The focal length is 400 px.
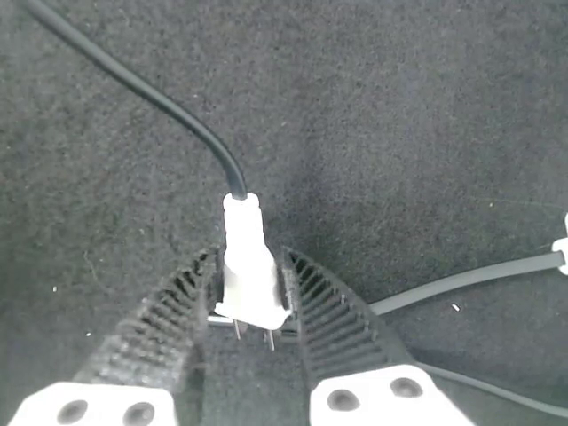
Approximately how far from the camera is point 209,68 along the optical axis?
5.61 inches

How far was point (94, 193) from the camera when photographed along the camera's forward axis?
14.6 centimetres

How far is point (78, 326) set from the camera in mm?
147

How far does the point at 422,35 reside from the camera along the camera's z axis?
0.452ft

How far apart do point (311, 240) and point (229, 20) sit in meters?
0.082

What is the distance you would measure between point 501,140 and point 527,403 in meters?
0.091

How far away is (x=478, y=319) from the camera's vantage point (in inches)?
5.48

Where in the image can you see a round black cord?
[134, 85]

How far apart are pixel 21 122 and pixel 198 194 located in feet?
0.229

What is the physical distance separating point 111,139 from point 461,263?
13.0 centimetres

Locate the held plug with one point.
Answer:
(244, 240)

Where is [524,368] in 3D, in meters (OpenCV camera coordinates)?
(0.084, 0.056, 0.139)

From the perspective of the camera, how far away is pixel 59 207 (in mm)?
147

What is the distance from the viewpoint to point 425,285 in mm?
140

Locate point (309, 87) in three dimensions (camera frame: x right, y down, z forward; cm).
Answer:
(1.0, -4.2, 14.1)

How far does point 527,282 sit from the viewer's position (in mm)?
138
